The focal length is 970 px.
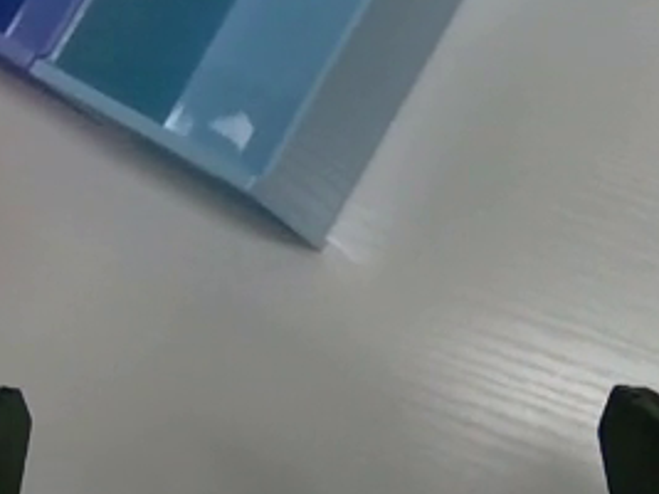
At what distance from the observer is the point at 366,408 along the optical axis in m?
0.297

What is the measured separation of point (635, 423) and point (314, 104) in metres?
0.137

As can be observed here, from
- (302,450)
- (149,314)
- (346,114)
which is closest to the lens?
(346,114)

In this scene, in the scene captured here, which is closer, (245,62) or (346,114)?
(346,114)

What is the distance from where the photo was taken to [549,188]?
11.79 inches

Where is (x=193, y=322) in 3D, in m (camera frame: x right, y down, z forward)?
(-0.044, 0.025, 0.315)

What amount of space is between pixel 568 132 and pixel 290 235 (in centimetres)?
9.3

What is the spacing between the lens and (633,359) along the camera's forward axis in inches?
11.15

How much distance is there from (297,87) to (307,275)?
6.3 centimetres

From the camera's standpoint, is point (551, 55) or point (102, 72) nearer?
point (102, 72)

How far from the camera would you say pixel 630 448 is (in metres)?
0.138

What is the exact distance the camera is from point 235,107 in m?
0.326

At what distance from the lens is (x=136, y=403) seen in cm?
31.3

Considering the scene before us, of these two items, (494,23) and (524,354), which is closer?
(524,354)

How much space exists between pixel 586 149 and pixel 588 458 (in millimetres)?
93

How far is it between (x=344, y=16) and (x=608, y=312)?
0.129 m

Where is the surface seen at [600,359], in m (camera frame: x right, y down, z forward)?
(0.080, 0.033, 0.285)

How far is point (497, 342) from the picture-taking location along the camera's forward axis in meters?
0.293

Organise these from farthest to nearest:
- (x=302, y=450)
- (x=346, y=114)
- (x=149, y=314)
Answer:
(x=149, y=314)
(x=302, y=450)
(x=346, y=114)

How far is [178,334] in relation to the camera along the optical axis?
316mm

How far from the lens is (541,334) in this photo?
291mm

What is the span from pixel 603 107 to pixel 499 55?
0.037 meters

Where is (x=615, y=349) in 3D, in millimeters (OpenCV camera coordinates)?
(84, 30, 285)
